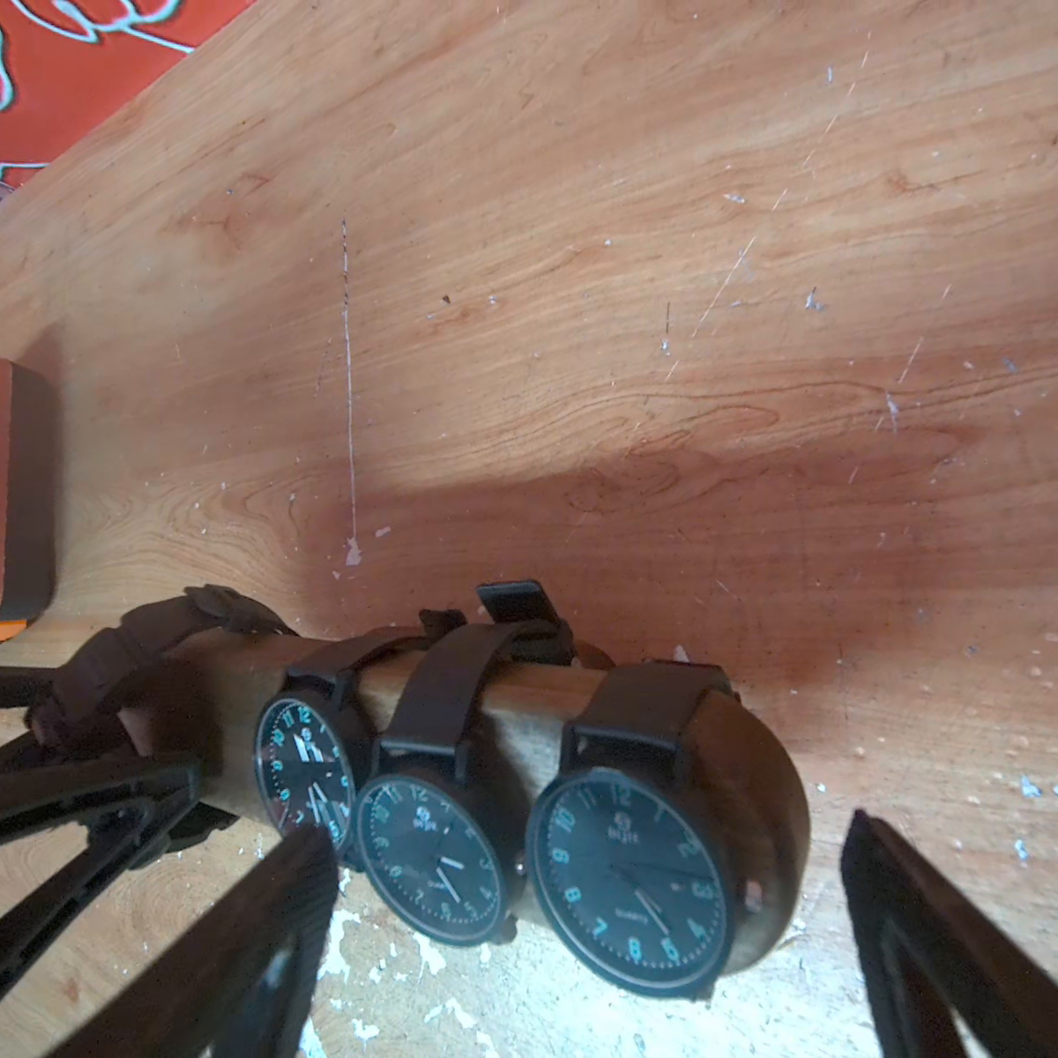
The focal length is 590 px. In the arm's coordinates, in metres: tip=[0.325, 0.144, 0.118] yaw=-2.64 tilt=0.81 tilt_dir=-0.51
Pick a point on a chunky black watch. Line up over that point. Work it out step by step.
Chunky black watch: pixel (436, 821)
Where the gripper would land: (618, 840)
Error right in the picture ≈ -0.043 m
Error up in the picture ≈ -0.003 m
Picture right, in the arm's axes = (cos(yaw), sin(yaw)) = (cos(-2.64), sin(-2.64)) = (-0.877, -0.481)
Picture up, in the arm's axes = (-sin(yaw), cos(yaw)) = (0.481, -0.877)
Move = error right × picture right + error up × picture up = -0.043 × (-0.877, -0.481) + (-0.003) × (0.481, -0.877) = (0.036, 0.023) m
Target = tip + move = (0.325, 0.144) + (0.036, 0.023) = (0.361, 0.167) m
Distance to move = √(0.036² + 0.023²) = 0.043 m
Lined up before moving (within 0.02 m)? 0.043 ≥ 0.02, so no
